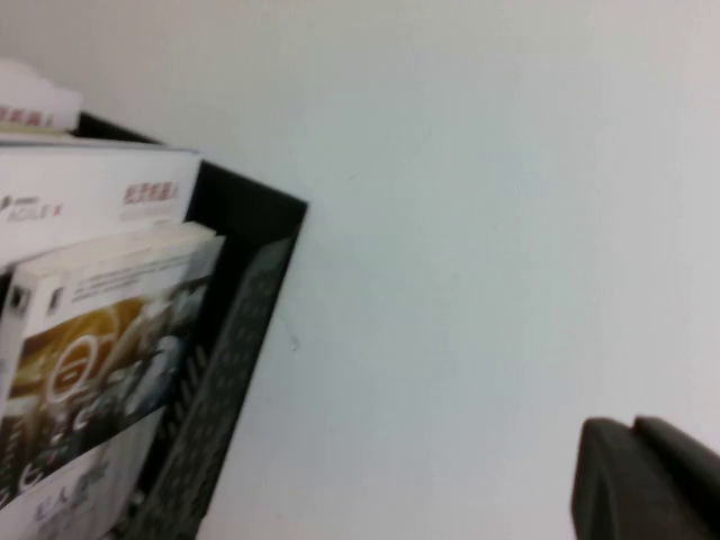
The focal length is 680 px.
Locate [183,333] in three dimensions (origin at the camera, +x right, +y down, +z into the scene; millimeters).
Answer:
(-108, 36, 440)

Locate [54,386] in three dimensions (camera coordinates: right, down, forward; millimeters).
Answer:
(-143, 52, 331)

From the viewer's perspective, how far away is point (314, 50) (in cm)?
41.2

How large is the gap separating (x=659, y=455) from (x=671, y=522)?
0.019m

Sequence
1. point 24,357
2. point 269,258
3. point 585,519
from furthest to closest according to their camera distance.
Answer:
point 269,258, point 24,357, point 585,519

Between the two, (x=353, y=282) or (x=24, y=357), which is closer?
(x=24, y=357)

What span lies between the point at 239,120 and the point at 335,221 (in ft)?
0.293

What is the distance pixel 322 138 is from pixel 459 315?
137 mm

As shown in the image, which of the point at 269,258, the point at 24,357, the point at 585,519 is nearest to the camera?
the point at 585,519

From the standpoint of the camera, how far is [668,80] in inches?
14.23

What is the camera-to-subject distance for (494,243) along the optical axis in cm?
39.8

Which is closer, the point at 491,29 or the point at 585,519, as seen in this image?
the point at 585,519

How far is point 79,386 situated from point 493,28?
295 millimetres

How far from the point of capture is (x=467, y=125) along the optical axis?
0.392m

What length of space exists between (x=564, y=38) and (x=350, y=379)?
23.6cm

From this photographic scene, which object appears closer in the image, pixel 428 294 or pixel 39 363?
pixel 39 363

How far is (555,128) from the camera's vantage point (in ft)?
1.245

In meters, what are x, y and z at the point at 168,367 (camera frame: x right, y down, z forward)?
(-0.118, 0.057, 0.438)

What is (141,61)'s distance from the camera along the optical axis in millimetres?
446

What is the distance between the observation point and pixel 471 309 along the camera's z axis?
16.03 inches

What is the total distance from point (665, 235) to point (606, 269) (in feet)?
0.113

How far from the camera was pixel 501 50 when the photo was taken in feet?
1.255

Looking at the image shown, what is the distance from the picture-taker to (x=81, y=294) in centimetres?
32.4
